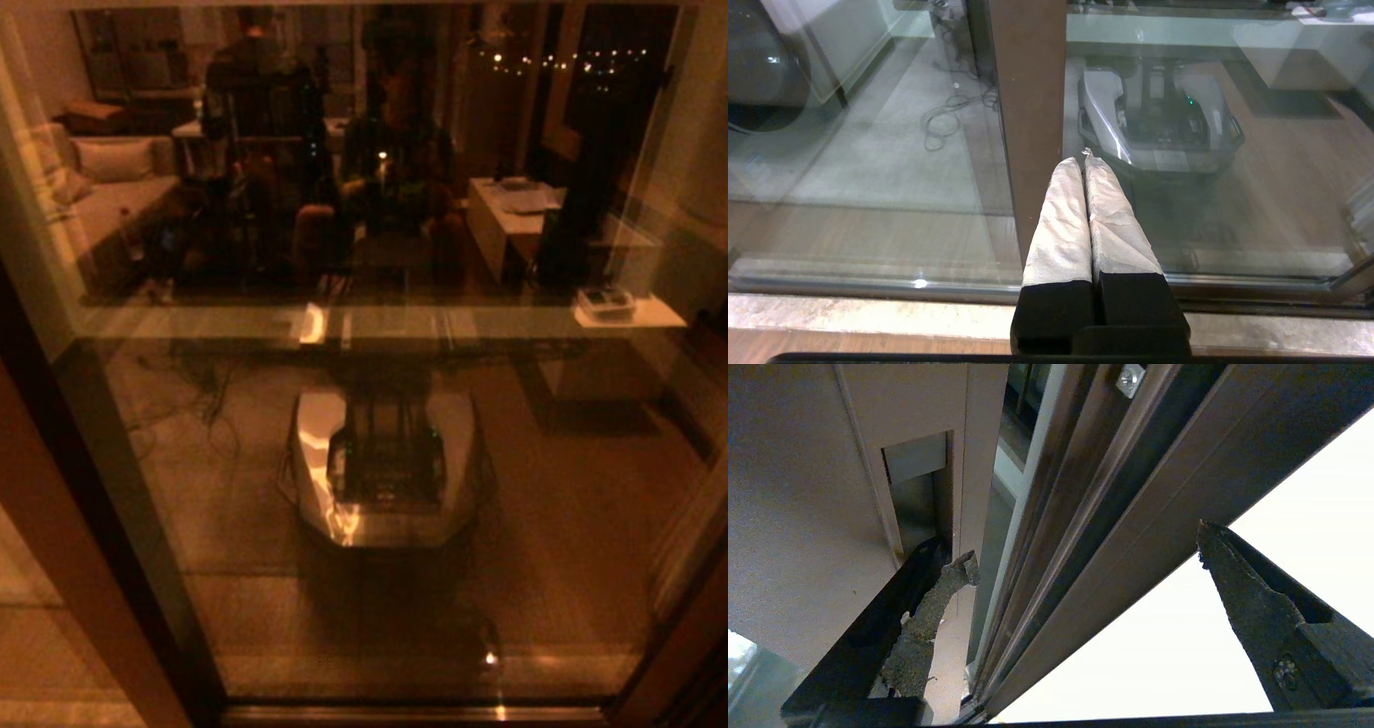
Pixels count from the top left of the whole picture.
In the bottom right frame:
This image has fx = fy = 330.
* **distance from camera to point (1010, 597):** 38.4 cm
